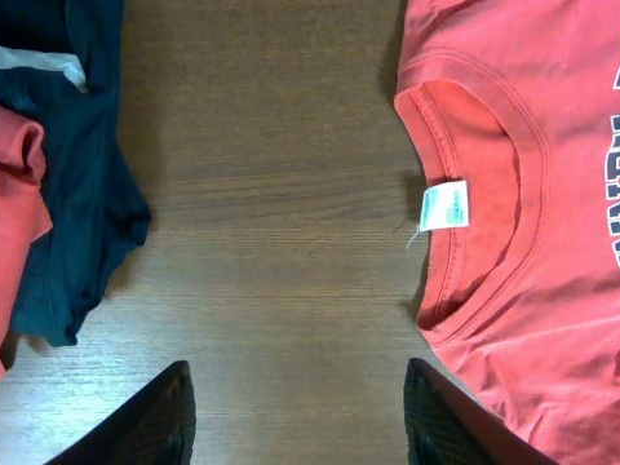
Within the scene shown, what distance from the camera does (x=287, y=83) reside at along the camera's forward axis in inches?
11.34

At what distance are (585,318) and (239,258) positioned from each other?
26.7 centimetres

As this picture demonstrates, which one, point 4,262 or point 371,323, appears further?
point 371,323

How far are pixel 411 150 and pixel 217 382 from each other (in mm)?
241

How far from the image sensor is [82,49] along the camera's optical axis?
10.14 inches

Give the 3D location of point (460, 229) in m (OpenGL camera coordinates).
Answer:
(0.110, 0.002, -0.307)

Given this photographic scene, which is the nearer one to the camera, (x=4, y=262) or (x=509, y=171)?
(x=4, y=262)

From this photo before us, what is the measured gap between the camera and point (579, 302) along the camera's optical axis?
1.040 ft

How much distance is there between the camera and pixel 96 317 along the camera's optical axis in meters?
0.337

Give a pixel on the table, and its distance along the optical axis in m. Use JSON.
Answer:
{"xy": [264, 194], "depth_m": 0.307}

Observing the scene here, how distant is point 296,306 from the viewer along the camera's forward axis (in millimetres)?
328

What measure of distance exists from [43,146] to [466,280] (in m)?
0.295

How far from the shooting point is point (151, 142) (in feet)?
0.988

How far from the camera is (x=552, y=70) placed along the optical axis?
11.00 inches

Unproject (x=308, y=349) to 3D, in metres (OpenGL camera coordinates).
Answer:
(-0.002, -0.094, -0.336)

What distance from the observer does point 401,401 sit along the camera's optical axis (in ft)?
1.131

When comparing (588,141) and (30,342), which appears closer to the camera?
(588,141)

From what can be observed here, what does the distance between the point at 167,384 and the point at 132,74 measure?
0.890 ft
